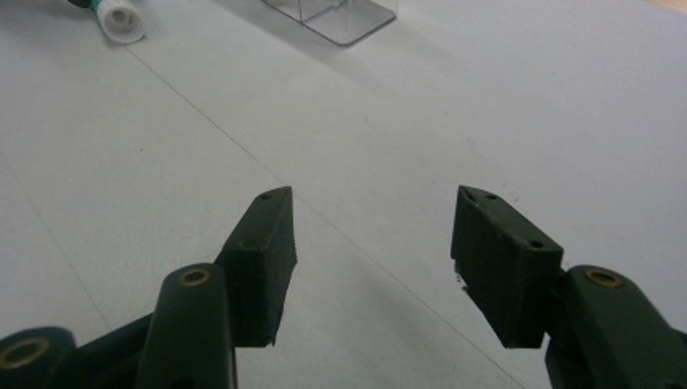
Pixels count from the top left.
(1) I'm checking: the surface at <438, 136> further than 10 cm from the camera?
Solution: yes
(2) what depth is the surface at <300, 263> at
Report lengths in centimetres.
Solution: approx. 15.0 cm
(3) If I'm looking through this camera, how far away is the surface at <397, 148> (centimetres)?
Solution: approx. 18.5 cm
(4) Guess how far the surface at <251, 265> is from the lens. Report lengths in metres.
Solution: approx. 0.070 m
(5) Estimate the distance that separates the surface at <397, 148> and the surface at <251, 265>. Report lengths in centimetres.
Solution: approx. 13.0 cm
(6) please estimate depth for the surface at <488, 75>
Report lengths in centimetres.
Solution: approx. 21.7 cm
